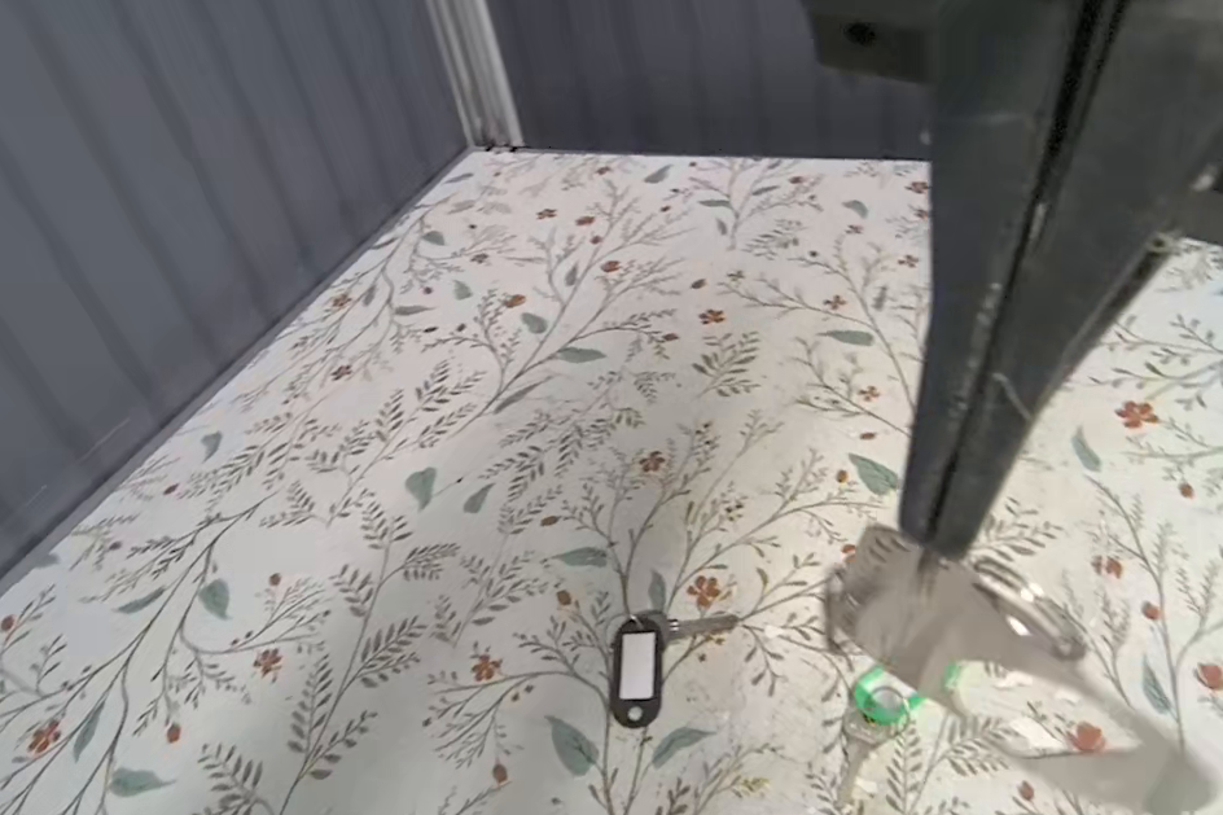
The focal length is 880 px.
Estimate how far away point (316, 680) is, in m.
0.41
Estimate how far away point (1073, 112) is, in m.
0.13
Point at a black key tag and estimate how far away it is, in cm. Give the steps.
Pixel: (643, 636)
Opposite edges: (635, 728), (640, 615)
Size in pixels = sqrt((640 - 635)**2 + (728 - 615)**2) = 113 px
True size ~ 4.7 cm
Distance = focal length * true size / size in pixels = 880 * 4.7 / 113 = 36.6 cm
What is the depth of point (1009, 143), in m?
0.12
